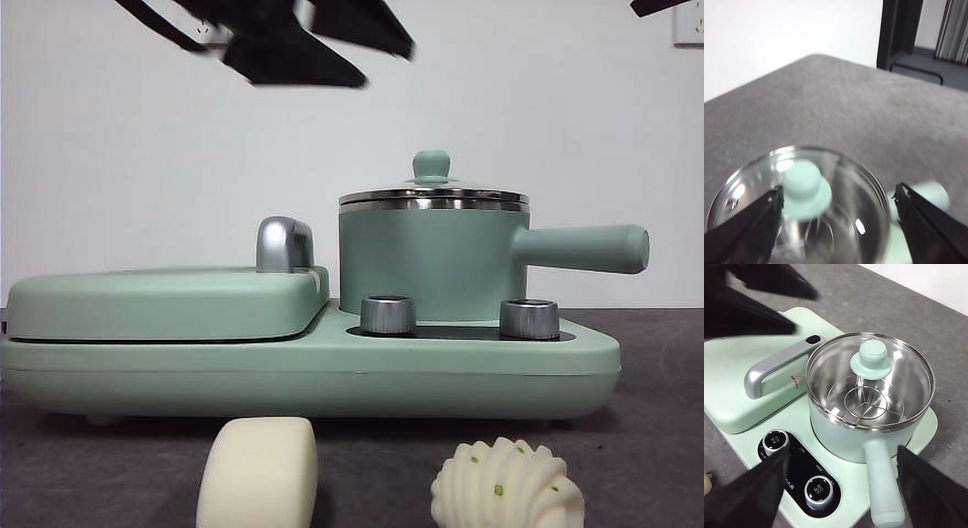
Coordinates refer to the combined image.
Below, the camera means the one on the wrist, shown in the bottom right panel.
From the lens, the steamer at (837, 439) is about 29 cm away.
